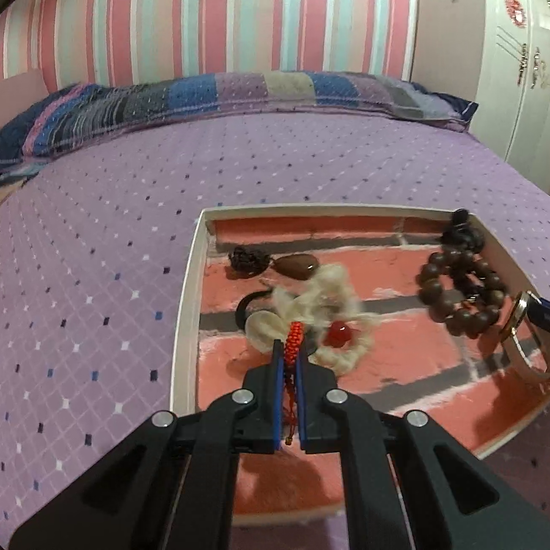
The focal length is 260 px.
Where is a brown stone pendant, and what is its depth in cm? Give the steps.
Position in the image: (297, 266)
Edges: (294, 279), (296, 253)
Apparent span = √((296 − 294)² + (279 − 253)²) = 26 px
Real span ≈ 2.3 cm
Depth = focal length × real span / apparent span = 260 × 2.3 / 26 = 23.0 cm
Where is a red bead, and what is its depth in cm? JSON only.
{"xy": [339, 332], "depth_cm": 16.1}
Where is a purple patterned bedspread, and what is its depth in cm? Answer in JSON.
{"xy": [96, 253], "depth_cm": 24.0}
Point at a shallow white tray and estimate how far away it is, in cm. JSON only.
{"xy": [184, 322], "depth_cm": 15.4}
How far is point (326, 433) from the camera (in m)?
0.063
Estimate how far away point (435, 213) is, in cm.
26.5
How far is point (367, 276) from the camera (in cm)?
22.6
